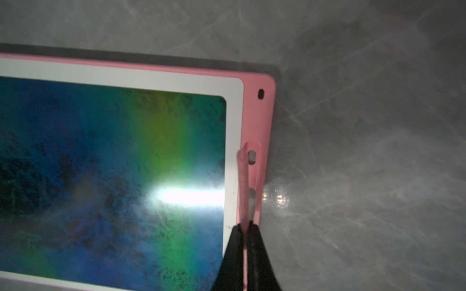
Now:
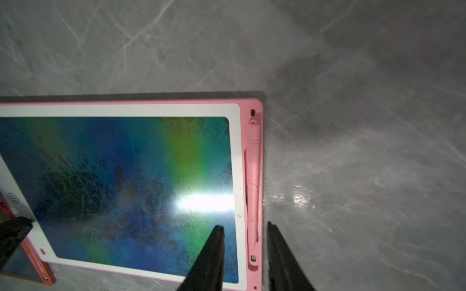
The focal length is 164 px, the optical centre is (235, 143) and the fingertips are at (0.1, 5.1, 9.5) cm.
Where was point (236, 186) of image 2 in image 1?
[228, 190]
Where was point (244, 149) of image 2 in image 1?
[244, 144]
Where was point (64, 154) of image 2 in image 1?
out of view
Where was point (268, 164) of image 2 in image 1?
[272, 165]
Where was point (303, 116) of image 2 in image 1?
[326, 105]
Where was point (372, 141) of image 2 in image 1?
[405, 145]
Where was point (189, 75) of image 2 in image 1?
[173, 31]
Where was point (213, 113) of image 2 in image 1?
[206, 90]
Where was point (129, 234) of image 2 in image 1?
[81, 243]
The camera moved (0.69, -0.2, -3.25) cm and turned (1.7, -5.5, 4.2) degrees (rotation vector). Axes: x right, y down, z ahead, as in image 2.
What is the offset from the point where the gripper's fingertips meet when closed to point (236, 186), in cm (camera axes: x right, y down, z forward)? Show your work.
Match in image 1: (228, 190)
Lens distortion: small
Corrected for the turn = (228, 190) rotated by (-1.7, 5.5, -4.2) degrees = (247, 195)
Shift in x = 247 - 236 = 11 px
Pixels from centre = 247 - 235 = 12 px
Depth = (focal length * move right - pixels from centre * move ahead) / shift = (164 * 0.69 - 12 * (-3.25)) / 11 = (113.16 - (-39)) / 11 = 152.16 / 11 = 13.8 cm
Right of the camera ≈ 0.1 cm
Down from the camera ≈ 3.3 cm
From the fingertips = (right, down, depth) - fingertips = (0.1, 3.3, 13.8) - (0.1, 5.1, 9.5) = (0.0, -1.8, 4.3) cm
If I closed now, would that point be between the fingertips? no
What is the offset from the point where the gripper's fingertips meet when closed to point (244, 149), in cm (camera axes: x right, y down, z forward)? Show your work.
Match in image 1: (244, 144)
Lens distortion: small
Corrected for the turn = (244, 144) rotated by (-1.7, 5.5, -4.2) degrees = (260, 148)
Shift in x = 260 - 244 = 16 px
Pixels from centre = 260 - 235 = 25 px
Depth = (focal length * move right - pixels from centre * move ahead) / shift = (164 * 0.69 - 25 * (-3.25)) / 16 = (113.16 - (-81.25)) / 16 = 194.41 / 16 = 12.2 cm
Right of the camera = (x - centre x) * depth / focal length = (244 - 235) * 12.2 / 164 = 0.7 cm
Down from the camera = (y - centre y) * depth / focal length = (149 - 143) * 12.2 / 164 = 0.4 cm
From the fingertips = (right, down, depth) - fingertips = (0.7, 0.4, 12.2) - (0.1, 5.1, 9.5) = (0.6, -4.7, 2.7) cm
If I closed now, would that point be between the fingertips? no
